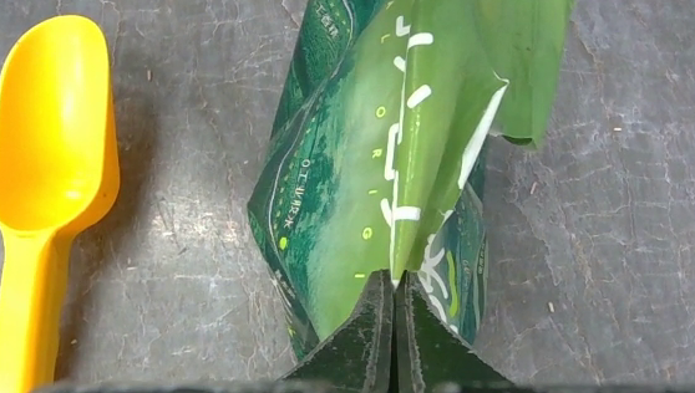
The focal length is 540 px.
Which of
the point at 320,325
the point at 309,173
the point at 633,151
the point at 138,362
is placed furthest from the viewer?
the point at 633,151

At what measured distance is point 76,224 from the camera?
0.937ft

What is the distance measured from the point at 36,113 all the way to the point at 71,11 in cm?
10.1

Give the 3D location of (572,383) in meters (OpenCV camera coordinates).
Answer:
(0.136, 0.114, 0.307)

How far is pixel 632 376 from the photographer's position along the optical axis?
0.310 meters

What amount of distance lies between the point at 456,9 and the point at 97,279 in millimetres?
257

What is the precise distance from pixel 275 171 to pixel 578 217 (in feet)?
0.728

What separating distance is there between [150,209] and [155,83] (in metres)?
0.085

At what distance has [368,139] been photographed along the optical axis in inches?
6.72

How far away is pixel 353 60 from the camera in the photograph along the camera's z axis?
193mm

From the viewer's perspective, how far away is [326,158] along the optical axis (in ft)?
0.609

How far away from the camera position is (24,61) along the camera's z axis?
0.305 m

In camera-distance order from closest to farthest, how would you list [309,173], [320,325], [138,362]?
[320,325], [309,173], [138,362]

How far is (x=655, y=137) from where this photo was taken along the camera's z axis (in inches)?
14.56

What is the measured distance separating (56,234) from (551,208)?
0.940ft

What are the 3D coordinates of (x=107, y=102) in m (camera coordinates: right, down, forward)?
(-0.124, -0.049, 0.296)

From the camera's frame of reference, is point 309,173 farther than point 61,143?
No

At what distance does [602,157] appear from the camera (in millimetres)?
361

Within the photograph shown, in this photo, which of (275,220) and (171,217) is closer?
(275,220)

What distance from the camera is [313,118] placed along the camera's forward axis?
203 millimetres

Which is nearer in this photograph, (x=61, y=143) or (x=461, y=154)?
(x=461, y=154)

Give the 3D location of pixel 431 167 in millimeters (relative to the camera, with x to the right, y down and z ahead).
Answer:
(22, -7, 136)

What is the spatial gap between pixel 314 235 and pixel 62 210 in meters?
0.186
